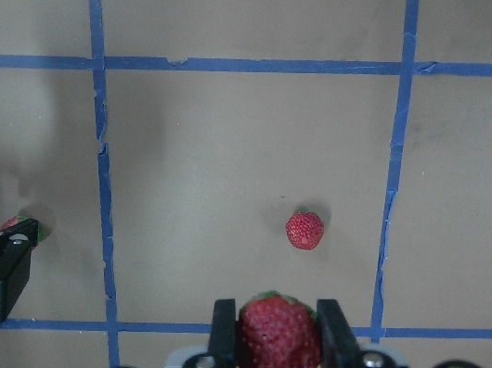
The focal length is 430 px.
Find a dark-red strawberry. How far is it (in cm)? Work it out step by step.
Pixel: (304, 229)
Opposite edges: (286, 231), (323, 231)
Size in the image = 323 − 286 = 37 px
True size ≈ 3.0 cm
Distance = focal length × true size / size in the image = 430 × 3.0 / 37 = 34.9 cm
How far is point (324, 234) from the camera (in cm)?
37.4
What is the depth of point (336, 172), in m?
0.361
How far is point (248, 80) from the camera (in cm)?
34.3
